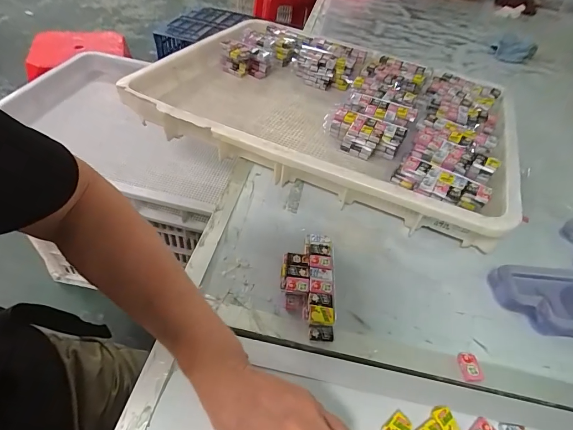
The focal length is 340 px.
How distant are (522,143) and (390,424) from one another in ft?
2.731

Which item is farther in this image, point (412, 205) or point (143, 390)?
point (412, 205)

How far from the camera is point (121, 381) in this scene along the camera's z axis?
404 mm

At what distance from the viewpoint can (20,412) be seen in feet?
1.104

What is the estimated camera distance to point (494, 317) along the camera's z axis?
15.87 inches

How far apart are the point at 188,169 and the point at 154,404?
0.552 m

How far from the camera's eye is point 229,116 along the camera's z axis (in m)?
0.622

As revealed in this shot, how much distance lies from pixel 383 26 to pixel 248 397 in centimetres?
115.1

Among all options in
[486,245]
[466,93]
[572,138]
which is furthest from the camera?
[572,138]

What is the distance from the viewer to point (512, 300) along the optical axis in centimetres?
40.0

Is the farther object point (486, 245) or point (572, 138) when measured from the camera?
point (572, 138)

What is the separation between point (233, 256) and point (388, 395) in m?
0.225

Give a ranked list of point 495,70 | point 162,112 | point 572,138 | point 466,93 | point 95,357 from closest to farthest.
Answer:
point 95,357, point 162,112, point 466,93, point 572,138, point 495,70

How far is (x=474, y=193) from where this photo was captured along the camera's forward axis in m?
0.448

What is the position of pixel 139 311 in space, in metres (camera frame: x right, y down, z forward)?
(-0.119, 0.078, 0.277)

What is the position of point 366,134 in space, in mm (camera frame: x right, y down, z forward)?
(122, -122, 521)

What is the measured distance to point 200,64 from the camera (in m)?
0.709

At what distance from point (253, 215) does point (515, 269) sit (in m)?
0.337

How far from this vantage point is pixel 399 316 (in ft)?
1.274

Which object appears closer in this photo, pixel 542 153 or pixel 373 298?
pixel 373 298

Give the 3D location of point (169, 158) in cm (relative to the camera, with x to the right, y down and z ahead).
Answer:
(-27.4, -13.1, 79.7)

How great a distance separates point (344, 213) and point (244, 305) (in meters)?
0.205

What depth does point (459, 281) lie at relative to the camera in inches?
17.04
